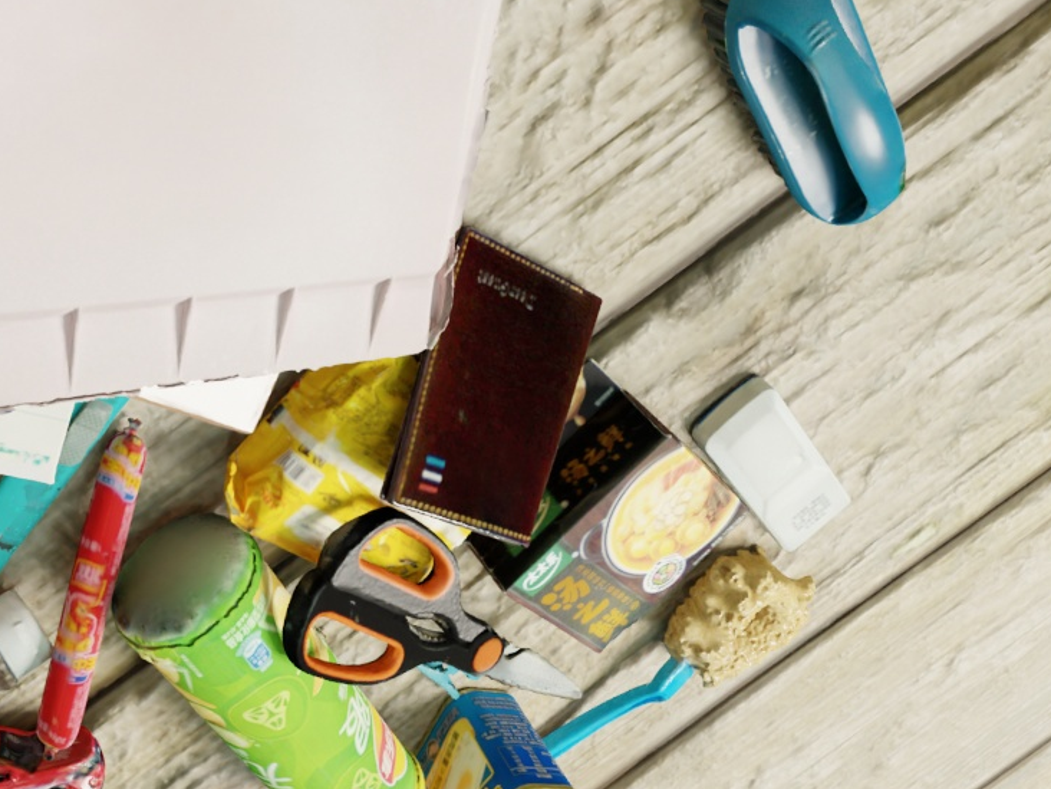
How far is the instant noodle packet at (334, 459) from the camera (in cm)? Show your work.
Edge pixels: (314, 370), (314, 561)
Actual size ~ 8.7 cm
Size in the image = 561 - 370 = 191 px
Focal length ~ 1320 px
Distance = focal length * actual size / size in the image = 1320 * 8.7 / 191 = 60.1 cm
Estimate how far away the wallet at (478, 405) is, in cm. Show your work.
Edge pixels: (532, 261), (453, 522)
Actual size ~ 12.0 cm
Size in the image = sqrt((532 - 453)**2 + (522 - 261)**2) = 273 px
Distance = focal length * actual size / size in the image = 1320 * 12.0 / 273 = 58.0 cm
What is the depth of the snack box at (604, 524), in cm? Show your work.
Edge pixels: (668, 429), (516, 600)
Actual size ~ 11.7 cm
Size in the image = sqrt((668 - 516)**2 + (600 - 429)**2) = 229 px
Distance = focal length * actual size / size in the image = 1320 * 11.7 / 229 = 67.4 cm
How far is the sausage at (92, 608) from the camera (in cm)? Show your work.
Edge pixels: (133, 418), (49, 755)
Actual size ~ 14.9 cm
Size in the image = sqrt((133 - 49)**2 + (755 - 418)**2) = 347 px
Distance = focal length * actual size / size in the image = 1320 * 14.9 / 347 = 56.7 cm
